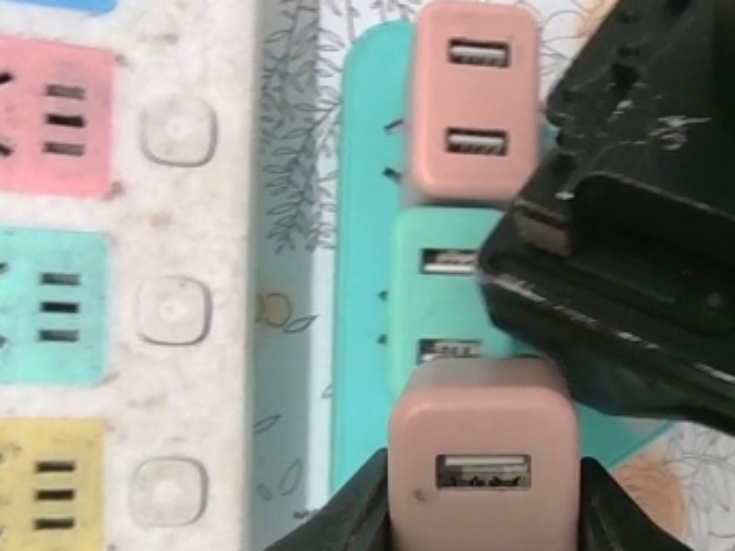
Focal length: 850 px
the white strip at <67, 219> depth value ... 202 millimetres
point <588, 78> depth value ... 139 millimetres
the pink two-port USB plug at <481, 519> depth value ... 109 millimetres
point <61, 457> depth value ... 196 millimetres
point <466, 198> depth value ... 178 millimetres
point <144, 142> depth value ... 207 millimetres
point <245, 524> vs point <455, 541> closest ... point <455, 541>
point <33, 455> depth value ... 195 millimetres
